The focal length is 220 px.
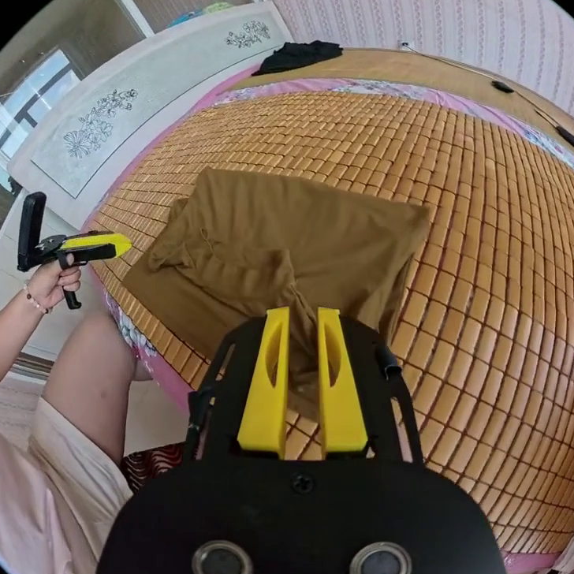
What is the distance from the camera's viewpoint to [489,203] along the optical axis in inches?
10.45

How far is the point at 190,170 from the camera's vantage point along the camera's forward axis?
57.0 cm

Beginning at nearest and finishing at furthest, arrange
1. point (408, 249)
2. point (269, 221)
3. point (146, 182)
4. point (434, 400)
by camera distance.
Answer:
point (434, 400) < point (408, 249) < point (269, 221) < point (146, 182)

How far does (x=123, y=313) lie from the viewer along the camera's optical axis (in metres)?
0.41

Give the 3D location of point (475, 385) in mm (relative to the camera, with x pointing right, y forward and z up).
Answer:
(217, 179, -109)

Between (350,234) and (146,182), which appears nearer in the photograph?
(350,234)

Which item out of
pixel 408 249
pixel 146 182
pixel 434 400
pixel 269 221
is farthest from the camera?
pixel 146 182

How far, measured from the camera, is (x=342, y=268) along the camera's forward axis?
0.963 ft

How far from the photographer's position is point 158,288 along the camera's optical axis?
1.276ft

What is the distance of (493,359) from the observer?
182 mm

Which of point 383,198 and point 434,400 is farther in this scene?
point 383,198

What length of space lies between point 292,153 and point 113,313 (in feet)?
1.83

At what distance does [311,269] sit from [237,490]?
11.13 inches

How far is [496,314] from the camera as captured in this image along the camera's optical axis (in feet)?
0.66

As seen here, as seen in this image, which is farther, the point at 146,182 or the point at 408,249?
the point at 146,182

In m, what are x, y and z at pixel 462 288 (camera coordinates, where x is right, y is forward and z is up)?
(0.224, 0.229, 0.003)

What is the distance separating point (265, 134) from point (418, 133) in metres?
0.39

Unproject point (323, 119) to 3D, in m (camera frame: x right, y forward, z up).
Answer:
(0.088, 0.496, 0.450)

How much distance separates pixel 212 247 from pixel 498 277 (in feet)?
1.50

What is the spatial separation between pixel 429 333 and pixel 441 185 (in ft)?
0.88

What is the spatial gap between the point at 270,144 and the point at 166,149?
23.28 inches

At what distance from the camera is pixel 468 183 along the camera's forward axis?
29.4cm

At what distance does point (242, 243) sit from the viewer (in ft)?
1.20
